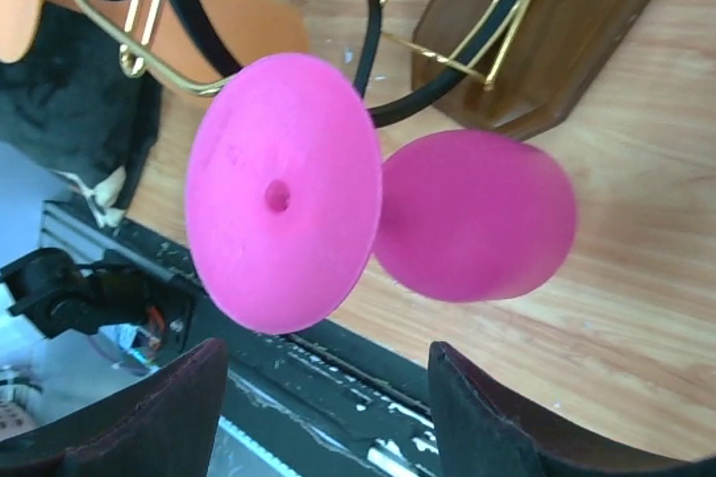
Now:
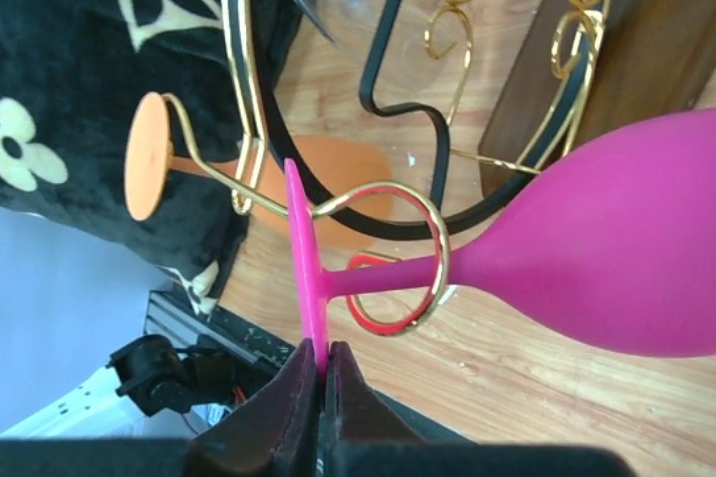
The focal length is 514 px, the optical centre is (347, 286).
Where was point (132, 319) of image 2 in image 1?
[25, 232]
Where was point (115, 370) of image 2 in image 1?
[5, 287]
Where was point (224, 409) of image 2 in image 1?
[137, 329]
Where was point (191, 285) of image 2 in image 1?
[93, 193]
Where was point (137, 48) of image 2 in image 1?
out of view
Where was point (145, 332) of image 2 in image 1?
[40, 246]
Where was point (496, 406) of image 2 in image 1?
[431, 322]
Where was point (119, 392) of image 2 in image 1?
[12, 311]
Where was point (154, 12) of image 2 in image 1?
out of view
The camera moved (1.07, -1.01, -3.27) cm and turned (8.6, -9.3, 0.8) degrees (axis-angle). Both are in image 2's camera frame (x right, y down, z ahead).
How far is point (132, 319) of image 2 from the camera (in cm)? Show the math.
In image 1: (25, 232)
Lens distortion: small
Without the rotation = (25, 232) rotated by (-8.6, 9.3, -0.8) degrees = (132, 314)
Shift in y = 314 - 319 = -5 px, too small to triangulate
Depth by eye: about 91.2 cm
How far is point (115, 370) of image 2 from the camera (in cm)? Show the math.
In image 1: (5, 287)
Lens distortion: small
Without the rotation = (5, 287) rotated by (-8.6, 9.3, -0.8) degrees = (112, 365)
Shift in y = 365 - 370 = -5 px, too small to triangulate
Depth by eye: about 59.0 cm
